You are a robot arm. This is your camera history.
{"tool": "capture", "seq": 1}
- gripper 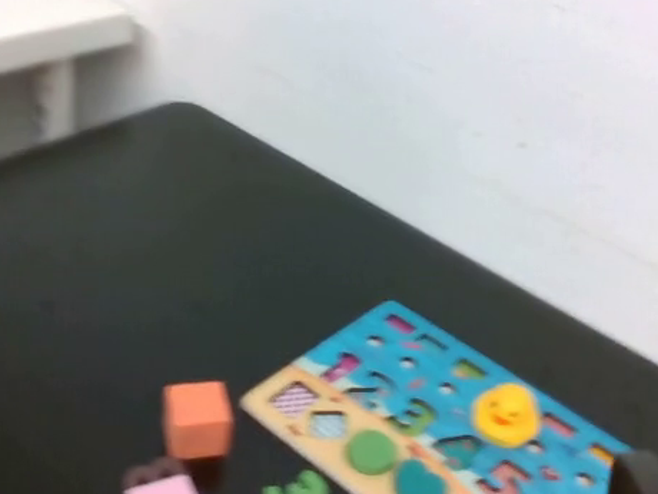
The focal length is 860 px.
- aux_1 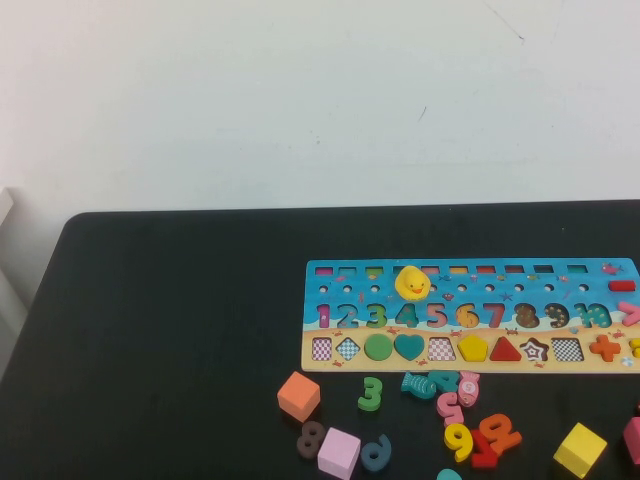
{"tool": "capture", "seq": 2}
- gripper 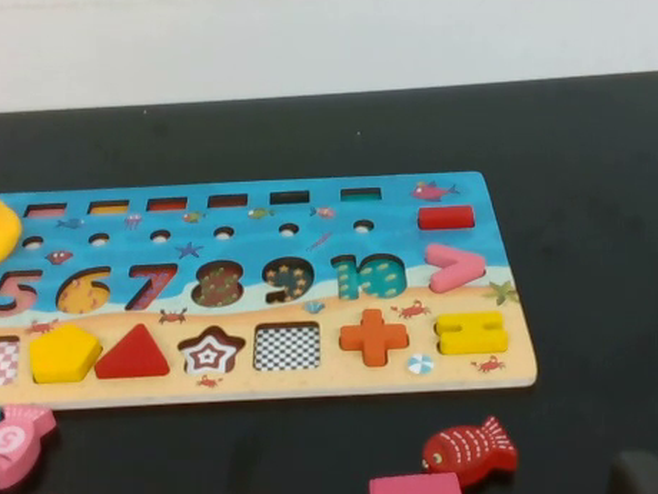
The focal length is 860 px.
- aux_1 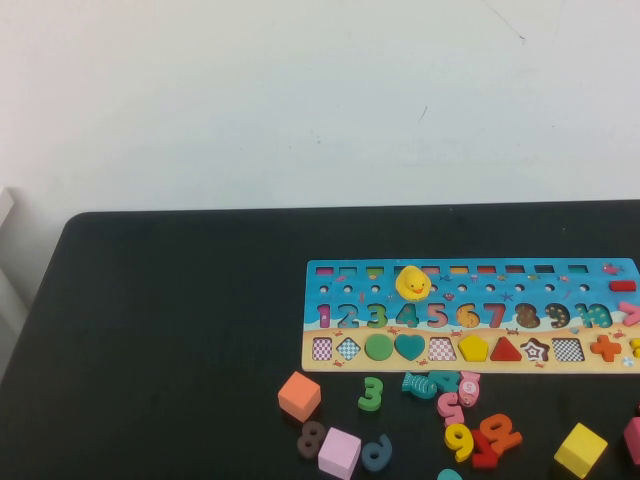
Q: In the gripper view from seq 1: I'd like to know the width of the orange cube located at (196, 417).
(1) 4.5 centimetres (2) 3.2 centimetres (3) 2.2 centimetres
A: (1)
